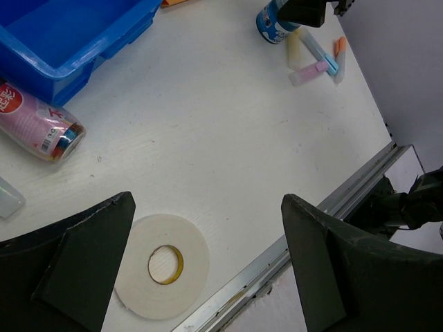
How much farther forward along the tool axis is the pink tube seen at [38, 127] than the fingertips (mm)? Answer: That'd be 89 millimetres.
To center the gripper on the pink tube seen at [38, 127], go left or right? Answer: It's left for the pink tube seen at [38, 127].
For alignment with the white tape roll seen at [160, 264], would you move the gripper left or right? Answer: Should be left.
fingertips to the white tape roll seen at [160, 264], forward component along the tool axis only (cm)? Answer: Approximately 2.6 centimetres.
